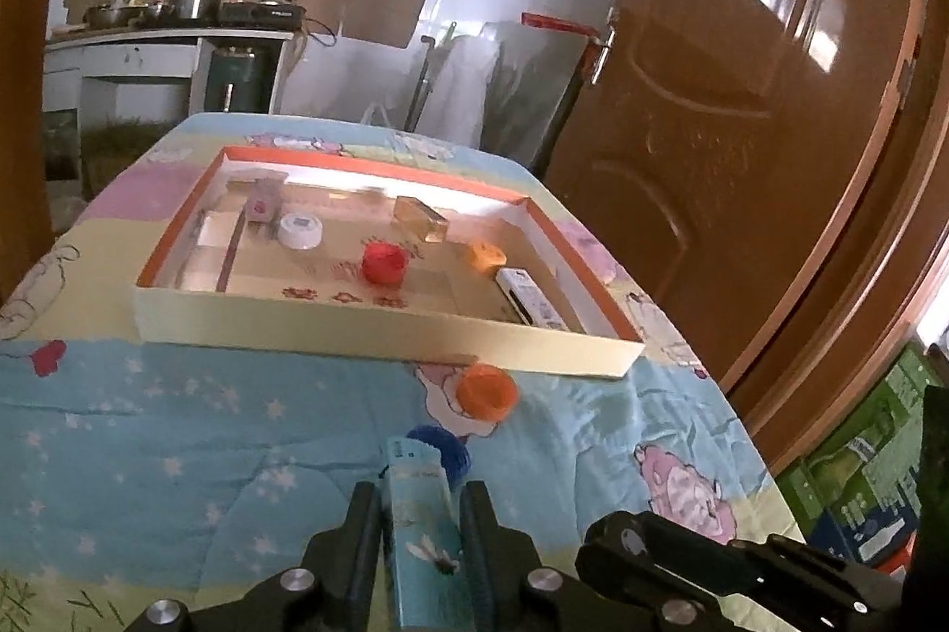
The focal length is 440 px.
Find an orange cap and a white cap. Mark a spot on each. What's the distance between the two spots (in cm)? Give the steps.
Orange cap: pixel (485, 392), depth ~ 22.3 cm
White cap: pixel (301, 232), depth ~ 27.0 cm
Difference across the image ~ 15.1 cm
Depth difference = 27.0 - 22.3 = 4.7 cm
Distance = sqrt(difference across the image**2 + depth difference**2) = sqrt(15.1**2 + 4.7**2) = 15.8 cm
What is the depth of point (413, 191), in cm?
38.8
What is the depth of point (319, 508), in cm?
16.5
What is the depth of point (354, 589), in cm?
7.8
